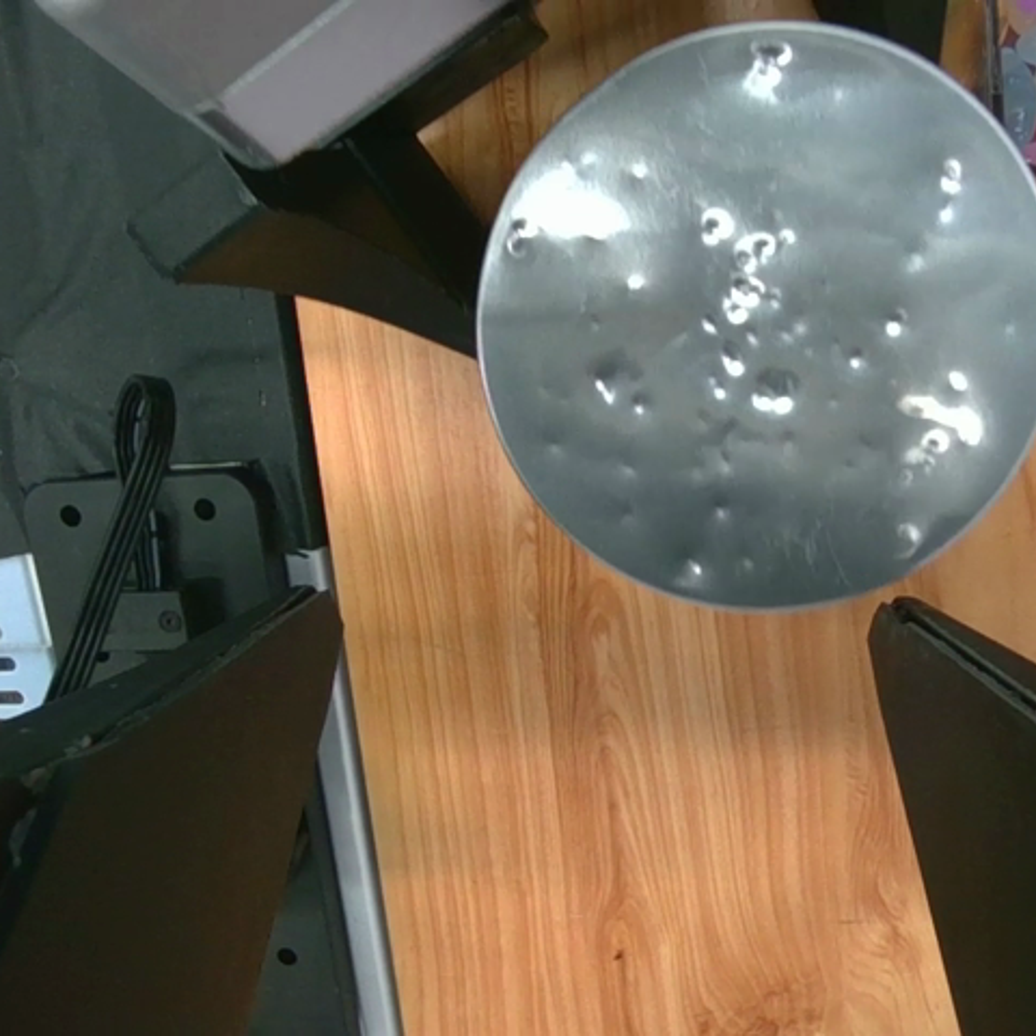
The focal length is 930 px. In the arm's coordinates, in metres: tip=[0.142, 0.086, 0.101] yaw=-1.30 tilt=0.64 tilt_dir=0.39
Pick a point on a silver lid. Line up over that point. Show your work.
Silver lid: pixel (771, 279)
Where the gripper would land: (638, 490)
Gap right in the picture ≈ 0.026 m
Gap up in the picture ≈ 0.053 m
Picture right, in the arm's axes = (cos(yaw), sin(yaw)) = (cos(-1.30), sin(-1.30)) = (0.267, -0.964)
Picture up, in the arm's axes = (-sin(yaw), cos(yaw)) = (0.964, 0.267)
Move = gap right × picture right + gap up × picture up = 0.026 × (0.267, -0.964) + 0.053 × (0.964, 0.267) = (0.058, -0.011) m
Goal = tip + move = (0.142, 0.086) + (0.058, -0.011) = (0.200, 0.075) m
Length of the move = √(0.058² + (-0.011)²) = 0.059 m
Lined up before the move (within 0.02 m)? 0.059 ≥ 0.02, so no
